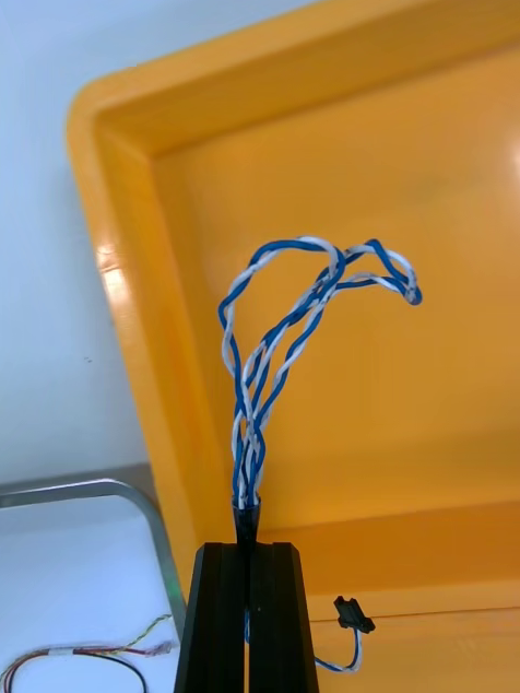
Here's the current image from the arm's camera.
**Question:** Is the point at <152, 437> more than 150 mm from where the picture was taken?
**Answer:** yes

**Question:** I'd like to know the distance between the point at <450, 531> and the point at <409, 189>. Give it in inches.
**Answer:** About 8.2 in.

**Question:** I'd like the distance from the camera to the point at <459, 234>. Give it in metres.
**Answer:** Estimated at 0.258 m.

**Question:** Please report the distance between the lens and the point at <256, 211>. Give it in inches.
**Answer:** Roughly 10.8 in from the viewpoint.

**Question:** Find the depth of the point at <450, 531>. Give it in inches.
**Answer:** I'd say 10.3 in.

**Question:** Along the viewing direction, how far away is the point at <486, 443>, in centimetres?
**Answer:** I'd say 27.2 cm.

